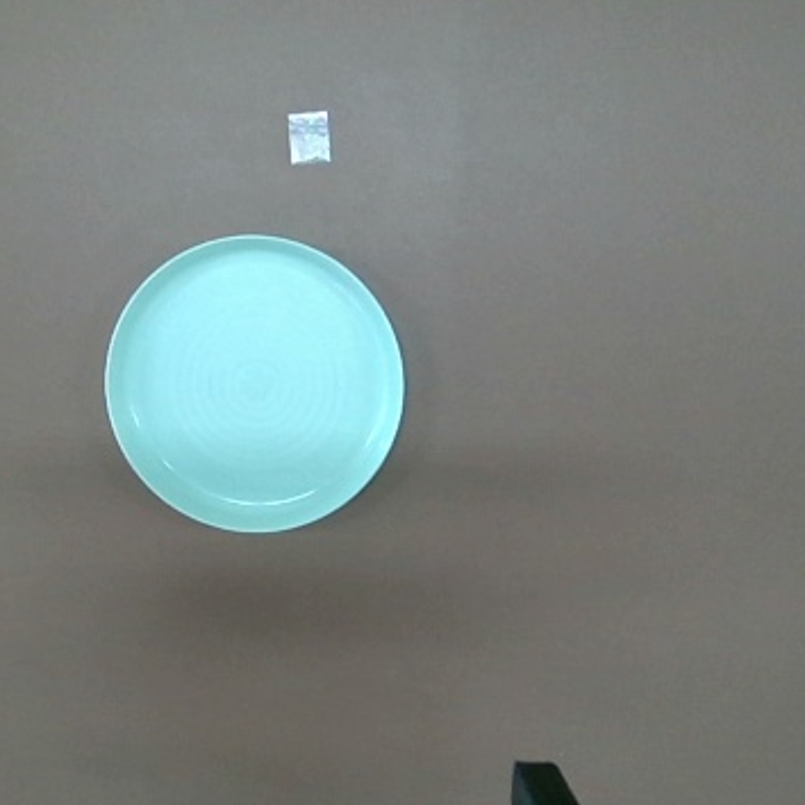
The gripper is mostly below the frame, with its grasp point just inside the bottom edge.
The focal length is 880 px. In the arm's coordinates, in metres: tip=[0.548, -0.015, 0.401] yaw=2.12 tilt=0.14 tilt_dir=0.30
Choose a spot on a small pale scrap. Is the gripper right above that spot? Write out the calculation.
Small pale scrap: pixel (310, 139)
Where the gripper would land: (314, 409)
Offset right in the image ~ 0.000 m
Offset up in the image ~ 0.163 m
Image right, in the arm's axes = (cos(yaw), sin(yaw)) = (cos(2.12), sin(2.12)) = (-0.522, 0.853)
Image up, in the arm's axes = (-sin(yaw), cos(yaw)) = (-0.853, -0.522)
Move = offset right * image right + offset up * image up = 0.000 * (-0.522, 0.853) + 0.163 * (-0.853, -0.522) = (-0.139, -0.085) m
Goal = tip + move = (0.548, -0.015) + (-0.139, -0.085) = (0.409, -0.100) m
Distance to move = sqrt((-0.139)**2 + (-0.085)**2) = 0.163 m
Lined up (within 0.02 m)? 0.163 >= 0.02, so no
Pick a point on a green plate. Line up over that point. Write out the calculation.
Green plate: pixel (253, 367)
Where the gripper would land: (314, 409)
Offset right in the image ~ -0.038 m
Offset up in the image ~ 0.028 m
Image right, in the arm's axes = (cos(yaw), sin(yaw)) = (cos(2.12), sin(2.12)) = (-0.522, 0.853)
Image up, in the arm's axes = (-sin(yaw), cos(yaw)) = (-0.853, -0.522)
Move = offset right * image right + offset up * image up = -0.038 * (-0.522, 0.853) + 0.028 * (-0.853, -0.522) = (-0.004, -0.047) m
Goal = tip + move = (0.548, -0.015) + (-0.004, -0.047) = (0.544, -0.062) m
Distance to move = sqrt((-0.004)**2 + (-0.047)**2) = 0.047 m
Lined up before moving (within 0.02 m)? 0.047 >= 0.02, so no
